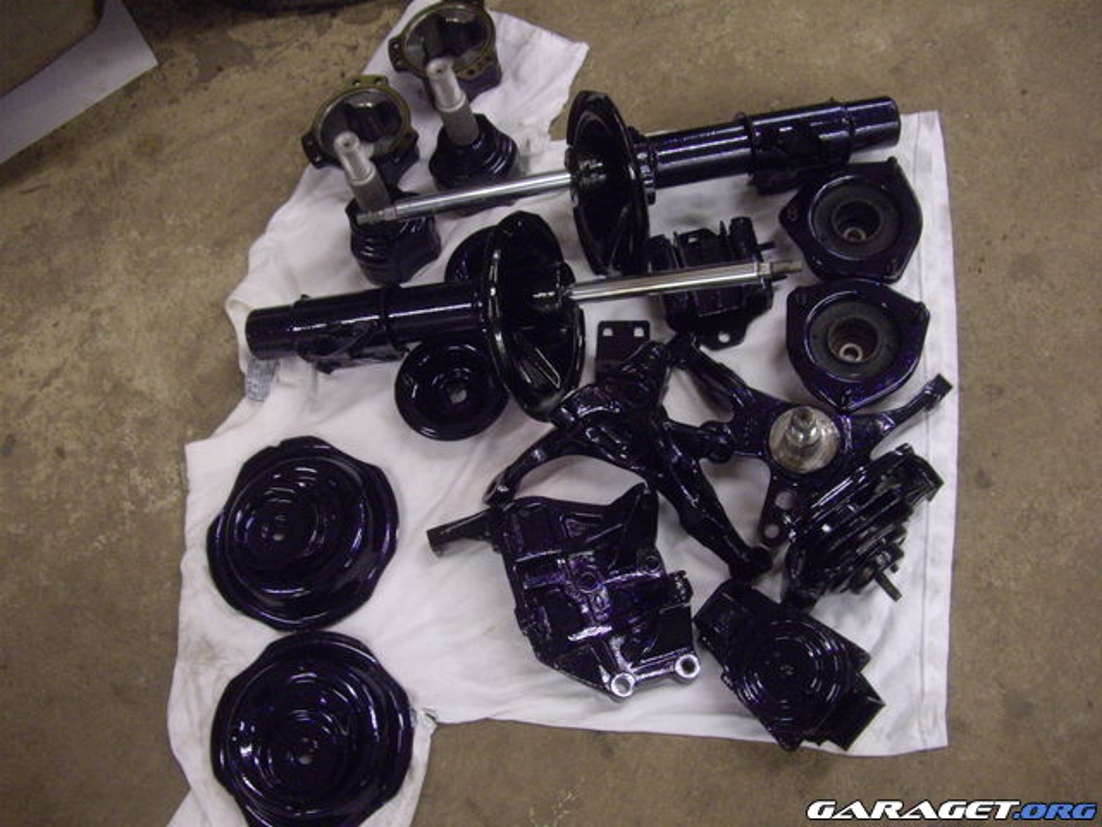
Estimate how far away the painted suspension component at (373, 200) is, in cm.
123.6
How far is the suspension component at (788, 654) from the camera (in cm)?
109.2
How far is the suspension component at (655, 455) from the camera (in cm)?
109.8
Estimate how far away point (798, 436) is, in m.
1.033
